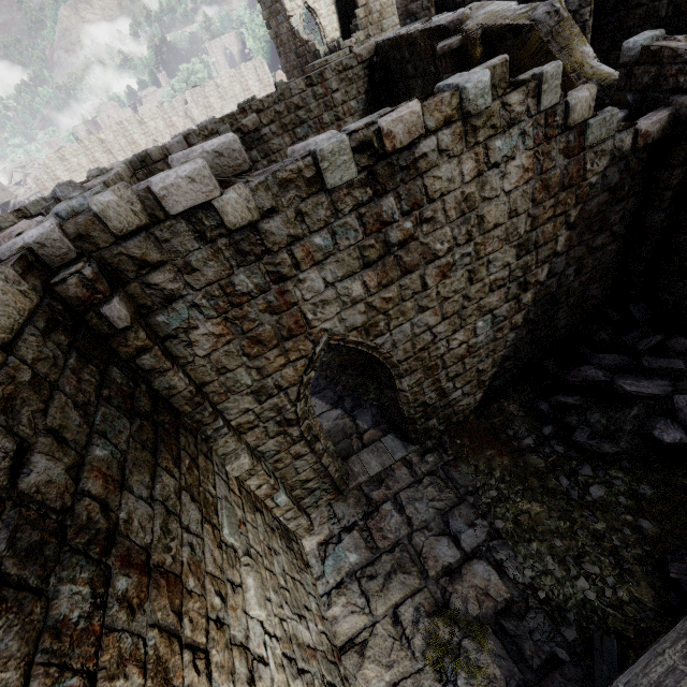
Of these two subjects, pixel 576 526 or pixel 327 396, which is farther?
pixel 327 396

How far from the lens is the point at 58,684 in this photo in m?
1.79

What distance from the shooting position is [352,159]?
399 cm

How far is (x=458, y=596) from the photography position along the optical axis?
591cm

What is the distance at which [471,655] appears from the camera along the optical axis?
5.29 m

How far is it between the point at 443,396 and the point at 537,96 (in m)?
5.28

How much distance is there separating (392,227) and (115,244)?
10.9 ft

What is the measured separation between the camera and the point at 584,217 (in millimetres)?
6039

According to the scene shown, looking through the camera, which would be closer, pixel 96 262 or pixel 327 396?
pixel 96 262

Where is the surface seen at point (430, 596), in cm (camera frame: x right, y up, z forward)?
(154, -444, 603)

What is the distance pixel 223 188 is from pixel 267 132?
9.83m

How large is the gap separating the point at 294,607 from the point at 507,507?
13.9 feet

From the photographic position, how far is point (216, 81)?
39875 mm

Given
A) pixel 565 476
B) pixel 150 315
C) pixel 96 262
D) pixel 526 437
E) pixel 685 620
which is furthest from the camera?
pixel 526 437

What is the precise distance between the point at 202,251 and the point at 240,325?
1.08 meters

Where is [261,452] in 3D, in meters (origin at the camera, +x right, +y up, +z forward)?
(-1.44, -1.90, 6.00)

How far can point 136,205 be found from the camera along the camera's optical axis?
11.4ft

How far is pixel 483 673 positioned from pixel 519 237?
674cm

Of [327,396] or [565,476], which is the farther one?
[327,396]

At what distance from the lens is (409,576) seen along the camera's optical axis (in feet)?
20.7

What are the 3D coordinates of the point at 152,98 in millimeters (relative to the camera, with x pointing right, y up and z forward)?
(-44306, 57036, 79875)

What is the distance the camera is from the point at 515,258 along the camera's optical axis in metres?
5.94

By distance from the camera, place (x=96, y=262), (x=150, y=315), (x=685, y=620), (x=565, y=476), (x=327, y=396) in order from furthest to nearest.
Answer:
(x=327, y=396)
(x=565, y=476)
(x=685, y=620)
(x=150, y=315)
(x=96, y=262)
